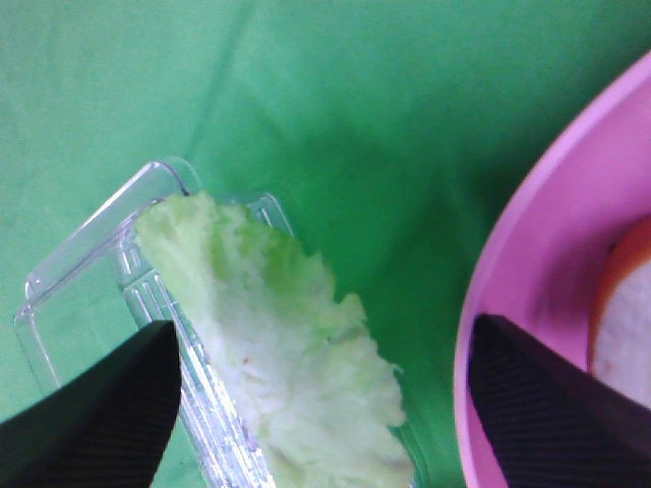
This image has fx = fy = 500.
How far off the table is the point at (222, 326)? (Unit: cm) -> 5.5
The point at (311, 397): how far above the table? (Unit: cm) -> 5.2
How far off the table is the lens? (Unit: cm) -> 14.2
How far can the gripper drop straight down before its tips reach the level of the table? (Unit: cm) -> 5.2
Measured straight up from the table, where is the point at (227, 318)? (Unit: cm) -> 5.4
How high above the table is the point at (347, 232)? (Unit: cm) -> 0.0
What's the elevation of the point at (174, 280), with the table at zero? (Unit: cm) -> 5.5
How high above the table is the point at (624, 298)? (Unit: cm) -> 2.6
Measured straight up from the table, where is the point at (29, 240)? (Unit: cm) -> 0.0
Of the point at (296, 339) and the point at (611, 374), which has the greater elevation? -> point at (296, 339)
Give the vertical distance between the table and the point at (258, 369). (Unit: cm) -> 5.4
